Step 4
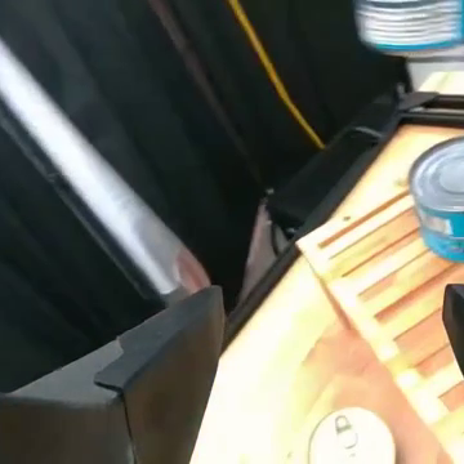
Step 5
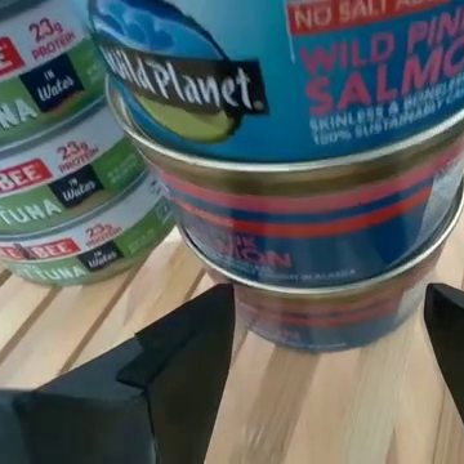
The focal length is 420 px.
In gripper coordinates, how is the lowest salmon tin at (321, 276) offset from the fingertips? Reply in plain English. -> 0.003 m to the left, 0.015 m up and 0.011 m back in the gripper frame.
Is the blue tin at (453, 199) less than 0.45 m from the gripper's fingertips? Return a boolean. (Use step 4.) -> True
